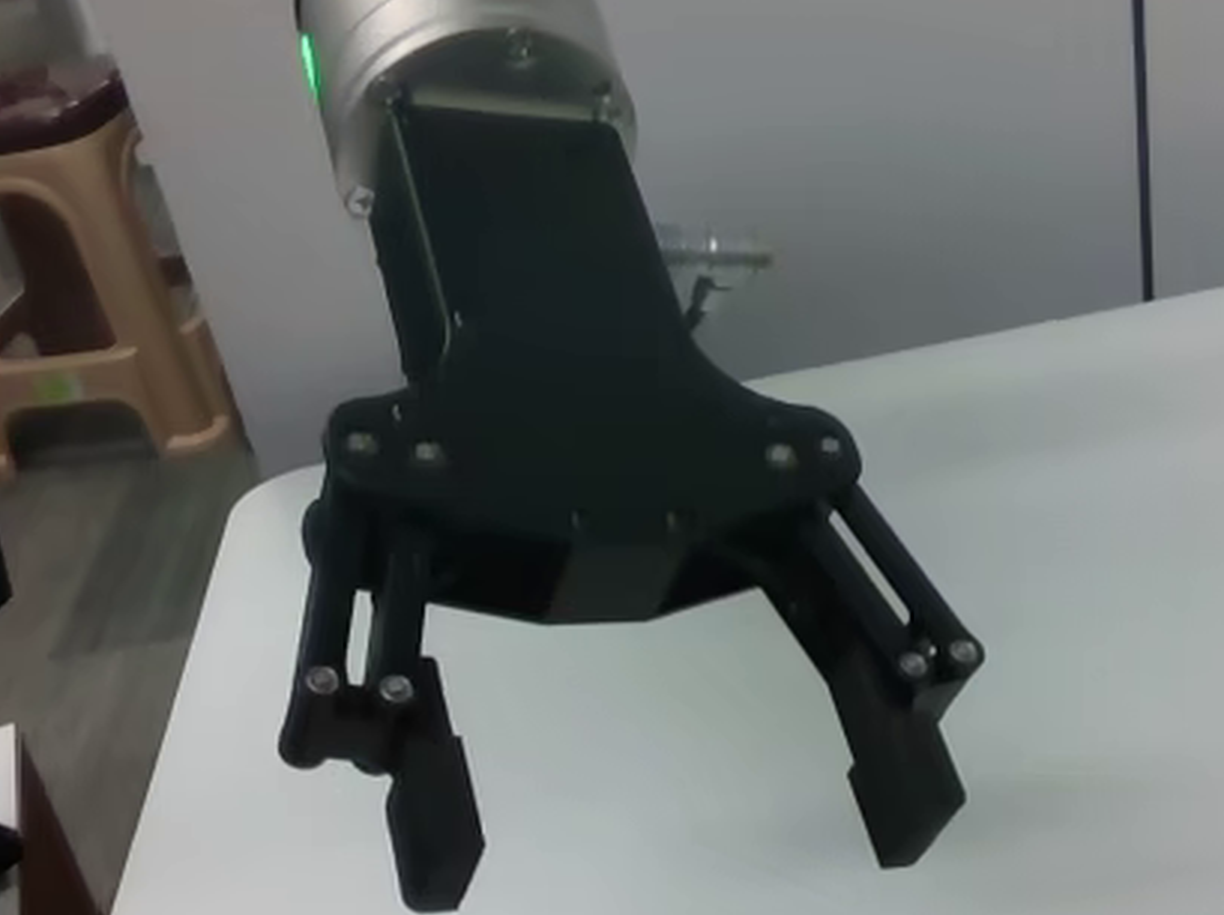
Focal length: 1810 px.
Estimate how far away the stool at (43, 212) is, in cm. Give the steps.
Physical size: about 43.6 cm
Edge pixels: (6, 77), (97, 402)
Apparent size = sqrt((97 - 6)^2 + (402 - 77)^2) = 337 px
Depth = focal length * physical size / apparent size = 1810 * 43.6 / 337 = 234.2 cm
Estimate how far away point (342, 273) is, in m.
0.75
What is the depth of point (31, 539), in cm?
243.8
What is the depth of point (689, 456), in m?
0.31
